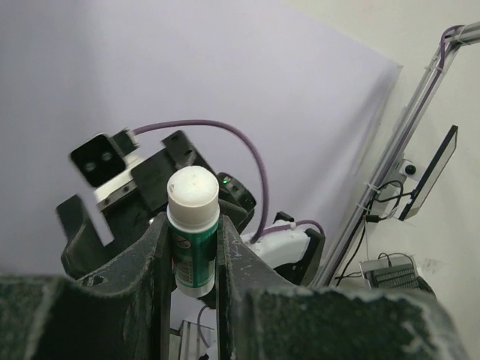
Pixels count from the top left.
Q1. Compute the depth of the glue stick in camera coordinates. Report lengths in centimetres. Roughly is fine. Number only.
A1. 11

